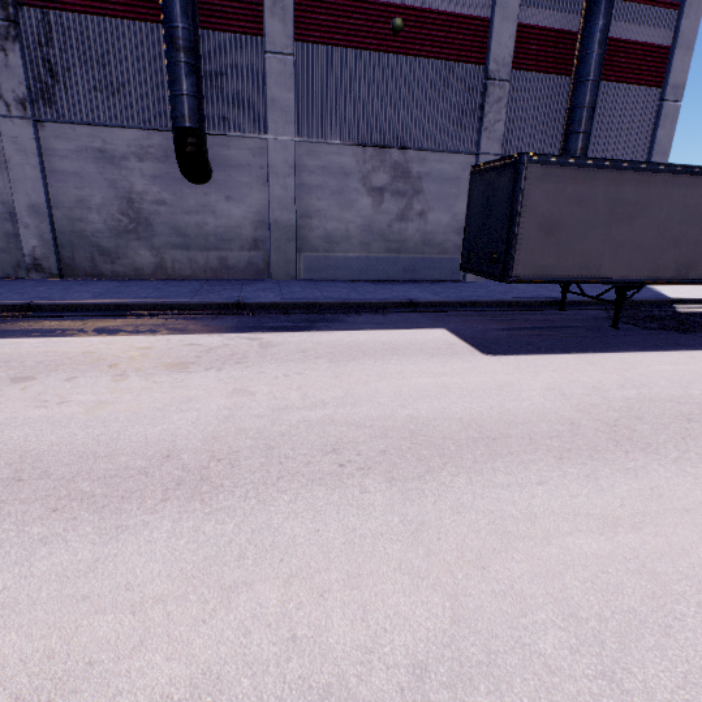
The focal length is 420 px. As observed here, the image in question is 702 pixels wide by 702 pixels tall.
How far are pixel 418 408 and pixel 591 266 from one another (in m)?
7.18

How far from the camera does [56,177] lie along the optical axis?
13722mm

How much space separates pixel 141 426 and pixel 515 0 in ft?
60.6

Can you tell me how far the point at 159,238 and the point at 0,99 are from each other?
5.63 m

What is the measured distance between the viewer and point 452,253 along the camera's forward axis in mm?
17202

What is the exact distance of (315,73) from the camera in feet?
46.9

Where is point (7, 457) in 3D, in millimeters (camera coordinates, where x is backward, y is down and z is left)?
(-4412, 1111, 3574)

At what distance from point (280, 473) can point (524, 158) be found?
8.60 metres

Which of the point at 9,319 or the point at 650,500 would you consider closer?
the point at 650,500

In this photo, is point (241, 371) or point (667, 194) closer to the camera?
point (241, 371)

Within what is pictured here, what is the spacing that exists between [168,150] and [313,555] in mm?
14898

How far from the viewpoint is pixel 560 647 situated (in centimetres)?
256

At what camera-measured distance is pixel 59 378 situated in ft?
21.5

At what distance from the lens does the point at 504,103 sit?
1564 cm

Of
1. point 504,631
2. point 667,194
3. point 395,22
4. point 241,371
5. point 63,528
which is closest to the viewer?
point 504,631

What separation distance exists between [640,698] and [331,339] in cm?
746

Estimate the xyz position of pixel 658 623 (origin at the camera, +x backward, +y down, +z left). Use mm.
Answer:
(-2729, 1801, -2037)

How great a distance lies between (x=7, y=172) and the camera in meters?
13.4

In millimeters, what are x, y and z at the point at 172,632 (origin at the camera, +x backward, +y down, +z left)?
(-2611, 1743, 1102)

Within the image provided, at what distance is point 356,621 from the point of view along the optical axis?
2700 mm

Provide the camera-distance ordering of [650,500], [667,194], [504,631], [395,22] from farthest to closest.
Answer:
[395,22]
[667,194]
[650,500]
[504,631]

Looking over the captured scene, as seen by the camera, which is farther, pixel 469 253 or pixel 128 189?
pixel 128 189

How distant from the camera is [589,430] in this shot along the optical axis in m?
5.33
